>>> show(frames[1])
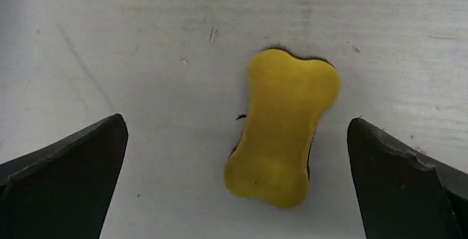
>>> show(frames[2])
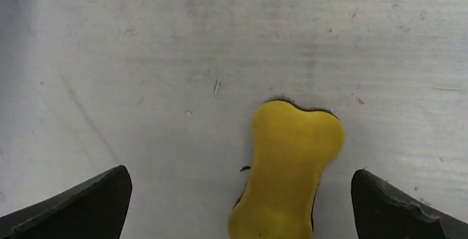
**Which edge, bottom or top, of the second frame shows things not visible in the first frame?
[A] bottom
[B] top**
B

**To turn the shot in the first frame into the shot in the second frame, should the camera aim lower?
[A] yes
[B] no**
B

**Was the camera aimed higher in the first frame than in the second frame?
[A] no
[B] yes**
A

